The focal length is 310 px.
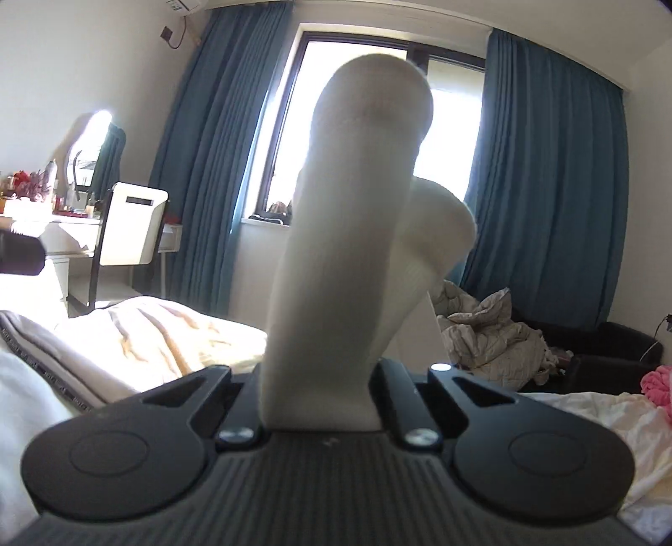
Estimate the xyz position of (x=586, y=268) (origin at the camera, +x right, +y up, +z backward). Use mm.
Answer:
(1541, 17, -1409)

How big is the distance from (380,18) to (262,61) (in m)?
0.82

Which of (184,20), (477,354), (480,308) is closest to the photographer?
(477,354)

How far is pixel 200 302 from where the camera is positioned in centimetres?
173.8

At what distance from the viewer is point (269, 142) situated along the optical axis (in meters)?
1.84

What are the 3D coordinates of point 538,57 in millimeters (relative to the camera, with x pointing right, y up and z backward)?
(1350, 1376, -1316)

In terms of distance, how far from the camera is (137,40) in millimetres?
1161

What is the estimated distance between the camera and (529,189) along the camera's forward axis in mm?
1433

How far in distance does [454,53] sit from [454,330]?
1790 mm

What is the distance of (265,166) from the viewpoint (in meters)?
1.88

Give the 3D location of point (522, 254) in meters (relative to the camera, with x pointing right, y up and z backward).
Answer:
(1.056, 0.091, -1.476)

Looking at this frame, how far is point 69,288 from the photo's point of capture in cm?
104.6

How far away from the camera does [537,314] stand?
1474 mm

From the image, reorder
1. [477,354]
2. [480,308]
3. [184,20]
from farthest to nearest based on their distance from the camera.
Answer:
[184,20], [480,308], [477,354]

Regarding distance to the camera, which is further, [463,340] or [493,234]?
[493,234]

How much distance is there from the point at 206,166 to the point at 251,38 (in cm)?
94.4

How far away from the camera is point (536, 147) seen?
4.591ft

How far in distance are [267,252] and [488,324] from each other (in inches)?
47.56

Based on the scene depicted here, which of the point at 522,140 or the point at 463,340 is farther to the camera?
the point at 522,140

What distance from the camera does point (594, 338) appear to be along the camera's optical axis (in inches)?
54.76

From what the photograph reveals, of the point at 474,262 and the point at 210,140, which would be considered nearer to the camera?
the point at 474,262

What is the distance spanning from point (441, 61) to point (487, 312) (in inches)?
65.01

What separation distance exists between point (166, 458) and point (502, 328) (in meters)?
1.32
